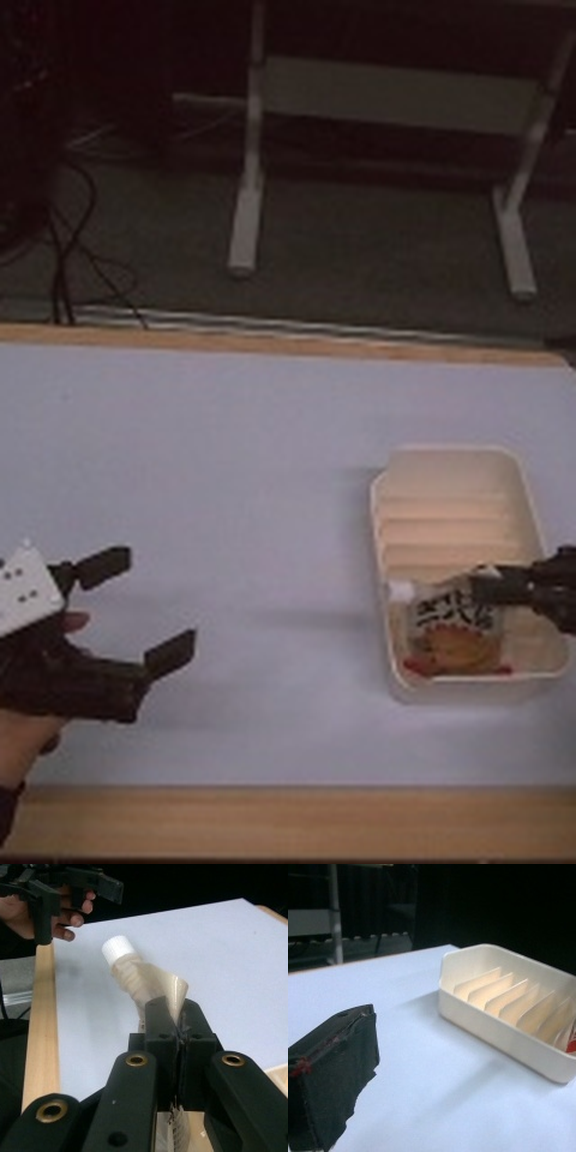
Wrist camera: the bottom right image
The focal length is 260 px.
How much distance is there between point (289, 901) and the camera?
1.966 metres

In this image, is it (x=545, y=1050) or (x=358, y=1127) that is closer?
(x=358, y=1127)

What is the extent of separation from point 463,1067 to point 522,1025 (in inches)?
3.52

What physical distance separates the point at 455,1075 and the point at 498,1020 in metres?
0.084

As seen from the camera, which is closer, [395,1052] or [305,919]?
[395,1052]

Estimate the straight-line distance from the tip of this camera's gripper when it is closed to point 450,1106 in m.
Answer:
0.178

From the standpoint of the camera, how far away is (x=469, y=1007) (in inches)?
13.45

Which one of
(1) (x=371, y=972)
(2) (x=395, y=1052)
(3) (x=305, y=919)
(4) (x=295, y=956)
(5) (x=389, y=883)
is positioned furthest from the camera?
(5) (x=389, y=883)

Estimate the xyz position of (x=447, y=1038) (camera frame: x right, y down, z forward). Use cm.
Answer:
(2.2, 4.2, 35.7)

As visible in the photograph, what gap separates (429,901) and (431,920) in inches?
4.17

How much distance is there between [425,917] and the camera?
154.8 cm

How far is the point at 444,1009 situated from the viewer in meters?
0.381

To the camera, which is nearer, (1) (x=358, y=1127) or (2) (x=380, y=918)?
(1) (x=358, y=1127)

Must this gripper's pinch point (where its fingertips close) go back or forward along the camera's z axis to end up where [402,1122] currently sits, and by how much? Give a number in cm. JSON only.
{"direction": "forward", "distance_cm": 13.5}

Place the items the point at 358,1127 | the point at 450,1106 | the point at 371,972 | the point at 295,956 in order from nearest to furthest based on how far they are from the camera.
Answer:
the point at 358,1127, the point at 450,1106, the point at 371,972, the point at 295,956

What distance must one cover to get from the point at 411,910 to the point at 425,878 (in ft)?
1.241

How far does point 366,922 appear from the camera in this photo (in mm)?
2533

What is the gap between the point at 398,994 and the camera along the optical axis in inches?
17.71

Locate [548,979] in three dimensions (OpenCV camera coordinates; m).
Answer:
(0.182, -0.044, 0.384)

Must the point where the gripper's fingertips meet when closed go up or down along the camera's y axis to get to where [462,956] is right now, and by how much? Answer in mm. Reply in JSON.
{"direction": "up", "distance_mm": 87}

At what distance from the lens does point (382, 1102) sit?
26.3cm

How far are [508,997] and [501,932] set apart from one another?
846mm

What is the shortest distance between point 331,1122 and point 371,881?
2638 mm

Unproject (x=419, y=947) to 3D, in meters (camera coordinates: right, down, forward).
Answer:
(-0.072, -0.380, 1.670)

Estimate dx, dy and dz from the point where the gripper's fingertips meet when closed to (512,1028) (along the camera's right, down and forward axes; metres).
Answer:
(0.069, 0.018, 0.192)

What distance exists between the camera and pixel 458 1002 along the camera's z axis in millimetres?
352

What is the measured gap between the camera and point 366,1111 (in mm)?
253
